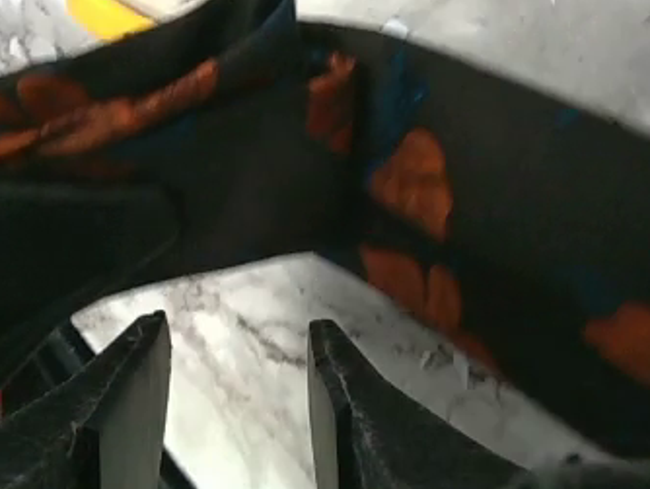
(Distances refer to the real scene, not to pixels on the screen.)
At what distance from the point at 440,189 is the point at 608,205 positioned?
0.103 feet

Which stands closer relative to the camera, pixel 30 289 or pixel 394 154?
pixel 30 289

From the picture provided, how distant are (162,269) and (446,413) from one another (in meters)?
0.066

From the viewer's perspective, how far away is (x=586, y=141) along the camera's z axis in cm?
12.4

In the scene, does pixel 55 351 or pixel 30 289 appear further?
pixel 55 351

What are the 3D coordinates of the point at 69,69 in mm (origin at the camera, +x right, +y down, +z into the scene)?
(-40, -27, 115)

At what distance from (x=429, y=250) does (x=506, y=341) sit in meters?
0.022

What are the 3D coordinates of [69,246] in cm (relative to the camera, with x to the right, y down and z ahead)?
(-4.1, 0.0, 12.1)

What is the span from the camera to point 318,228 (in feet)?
0.522

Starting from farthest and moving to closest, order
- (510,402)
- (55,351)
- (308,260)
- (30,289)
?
(55,351)
(308,260)
(510,402)
(30,289)

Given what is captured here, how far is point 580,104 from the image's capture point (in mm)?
129

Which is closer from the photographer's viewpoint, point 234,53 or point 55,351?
point 234,53

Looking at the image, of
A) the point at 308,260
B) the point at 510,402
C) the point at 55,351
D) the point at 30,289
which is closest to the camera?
the point at 30,289

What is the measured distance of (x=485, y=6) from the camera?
14.2 cm

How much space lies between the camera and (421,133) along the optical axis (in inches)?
5.60

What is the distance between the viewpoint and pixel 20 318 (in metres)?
0.122

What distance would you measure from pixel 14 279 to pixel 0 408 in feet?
0.862

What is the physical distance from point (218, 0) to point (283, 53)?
0.014m

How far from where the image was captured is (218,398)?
0.227 metres

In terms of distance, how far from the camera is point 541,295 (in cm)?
13.0

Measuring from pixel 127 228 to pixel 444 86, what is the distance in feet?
0.203

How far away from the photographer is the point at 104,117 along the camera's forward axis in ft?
0.382

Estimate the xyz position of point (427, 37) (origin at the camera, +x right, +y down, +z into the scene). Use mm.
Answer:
(20, -41, 153)
